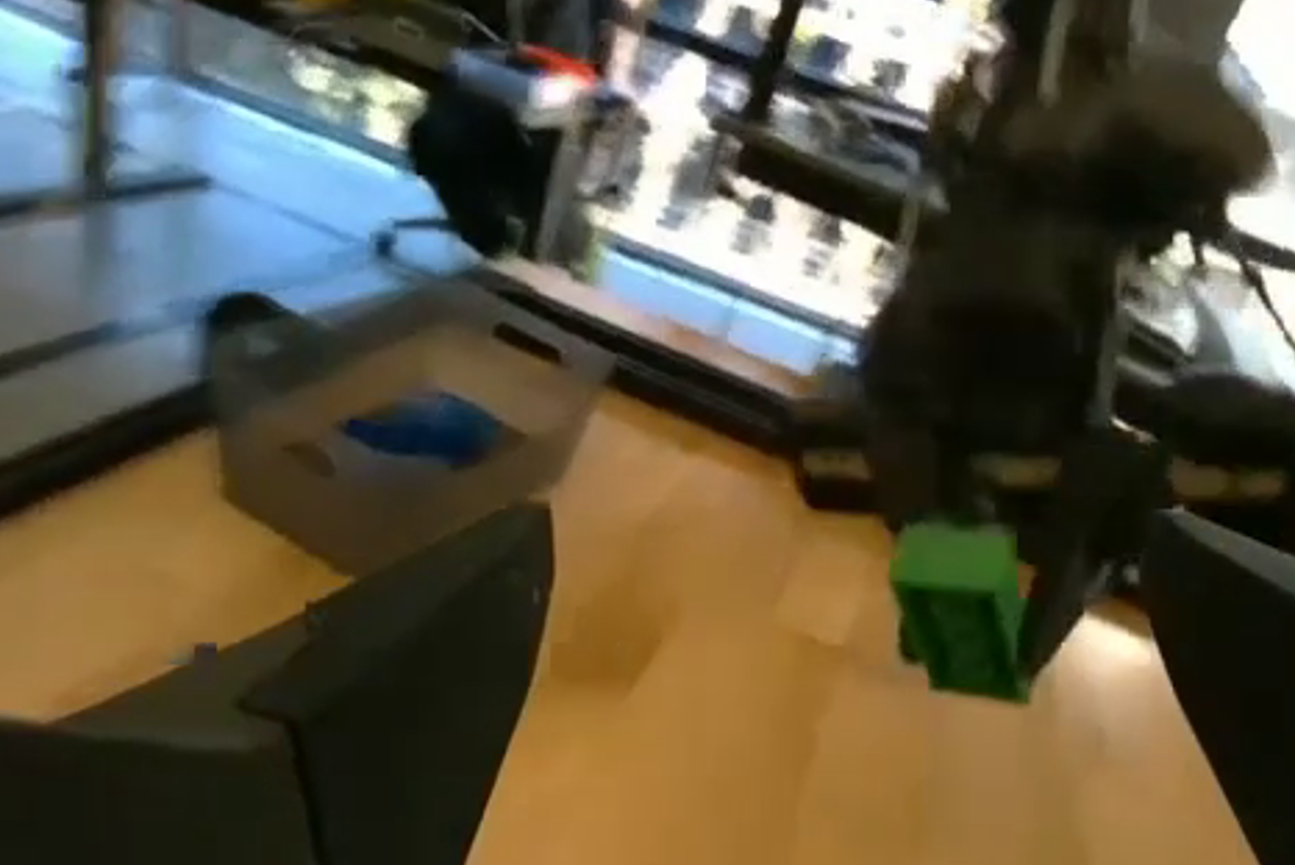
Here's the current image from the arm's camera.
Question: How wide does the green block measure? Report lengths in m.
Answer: 0.038

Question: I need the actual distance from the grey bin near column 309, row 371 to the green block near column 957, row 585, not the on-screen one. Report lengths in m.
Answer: 0.435

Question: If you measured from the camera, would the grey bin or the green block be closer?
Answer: green block

